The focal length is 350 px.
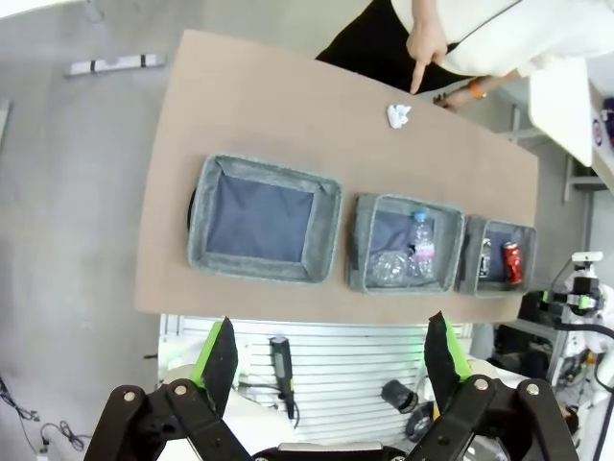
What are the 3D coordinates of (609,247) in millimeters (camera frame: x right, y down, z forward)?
(3057, 115, 2622)

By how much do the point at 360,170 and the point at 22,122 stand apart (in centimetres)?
154.8

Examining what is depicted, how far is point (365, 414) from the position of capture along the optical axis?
104.9 cm

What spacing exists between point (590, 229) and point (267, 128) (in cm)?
373.2

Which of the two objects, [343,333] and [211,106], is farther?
[343,333]

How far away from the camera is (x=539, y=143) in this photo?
95.14 inches

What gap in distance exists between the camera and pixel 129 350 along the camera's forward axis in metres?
1.421

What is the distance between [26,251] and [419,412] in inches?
71.00

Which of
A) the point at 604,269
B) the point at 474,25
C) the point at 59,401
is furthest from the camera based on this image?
the point at 604,269

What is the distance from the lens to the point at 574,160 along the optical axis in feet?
8.837

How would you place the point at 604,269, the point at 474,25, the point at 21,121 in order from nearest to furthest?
the point at 474,25, the point at 21,121, the point at 604,269

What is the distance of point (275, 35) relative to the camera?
1.564 m

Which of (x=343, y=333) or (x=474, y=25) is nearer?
(x=474, y=25)

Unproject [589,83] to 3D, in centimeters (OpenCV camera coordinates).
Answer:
(167.3, -92.2, 145.6)

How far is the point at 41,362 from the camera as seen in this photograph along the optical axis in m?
1.248

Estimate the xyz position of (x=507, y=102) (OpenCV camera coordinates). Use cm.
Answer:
(148.7, -101.5, 221.2)

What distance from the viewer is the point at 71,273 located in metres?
1.303

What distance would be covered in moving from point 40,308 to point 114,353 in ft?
1.397

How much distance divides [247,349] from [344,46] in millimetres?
965

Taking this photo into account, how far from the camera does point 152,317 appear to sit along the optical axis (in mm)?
1459

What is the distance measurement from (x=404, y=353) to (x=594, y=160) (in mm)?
1723

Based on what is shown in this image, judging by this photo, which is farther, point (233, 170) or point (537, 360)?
point (537, 360)

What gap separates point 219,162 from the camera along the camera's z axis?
653mm
